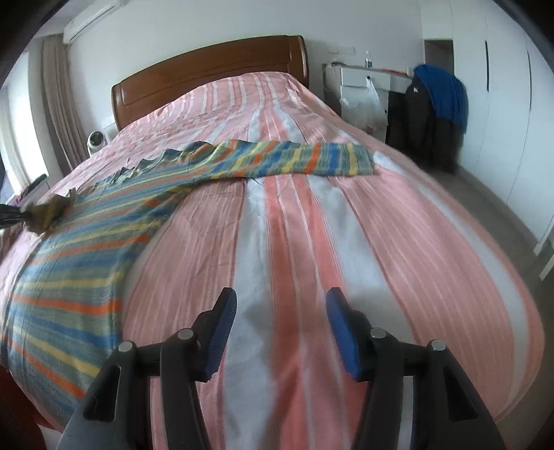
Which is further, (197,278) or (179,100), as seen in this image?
(179,100)

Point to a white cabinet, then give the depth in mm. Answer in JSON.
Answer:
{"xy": [360, 87], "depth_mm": 1188}

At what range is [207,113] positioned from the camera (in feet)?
3.366

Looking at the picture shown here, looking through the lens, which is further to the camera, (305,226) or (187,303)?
(305,226)

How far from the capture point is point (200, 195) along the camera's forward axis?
0.840ft

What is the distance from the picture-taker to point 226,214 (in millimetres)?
217

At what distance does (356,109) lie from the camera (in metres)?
1.261

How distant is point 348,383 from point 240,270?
0.107 meters

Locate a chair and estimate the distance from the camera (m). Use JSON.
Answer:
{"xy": [436, 114], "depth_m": 1.128}

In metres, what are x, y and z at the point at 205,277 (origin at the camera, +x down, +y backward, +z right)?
(0.030, -0.153, -0.057)

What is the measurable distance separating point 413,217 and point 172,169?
376mm

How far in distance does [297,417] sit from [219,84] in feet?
5.622

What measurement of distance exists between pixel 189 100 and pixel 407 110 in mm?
1676

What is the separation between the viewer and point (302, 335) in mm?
115

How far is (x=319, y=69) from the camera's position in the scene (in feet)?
4.744

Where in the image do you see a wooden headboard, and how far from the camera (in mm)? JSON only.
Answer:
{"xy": [208, 73], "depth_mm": 1295}

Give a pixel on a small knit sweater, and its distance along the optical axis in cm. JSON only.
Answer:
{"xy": [104, 222], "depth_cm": 22.9}

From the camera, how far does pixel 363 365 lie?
60mm

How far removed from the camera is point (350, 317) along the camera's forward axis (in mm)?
86

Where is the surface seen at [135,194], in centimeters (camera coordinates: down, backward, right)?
(-7.2, -28.7, -23.7)

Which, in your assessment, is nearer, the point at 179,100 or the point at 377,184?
the point at 377,184
